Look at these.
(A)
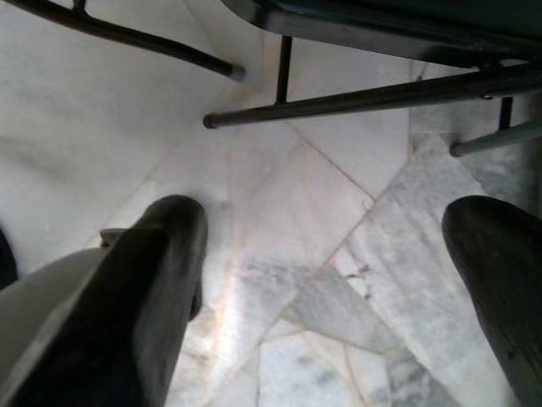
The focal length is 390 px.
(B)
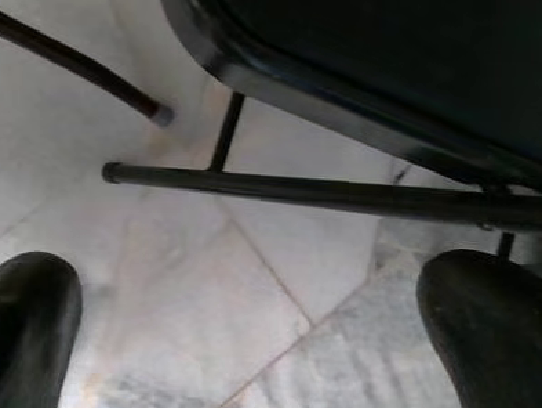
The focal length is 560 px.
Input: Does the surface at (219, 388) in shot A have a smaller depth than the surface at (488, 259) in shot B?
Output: no
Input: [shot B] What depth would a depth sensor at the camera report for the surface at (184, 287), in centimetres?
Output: approximately 63.2 cm
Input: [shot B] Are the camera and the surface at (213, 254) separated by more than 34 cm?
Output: yes
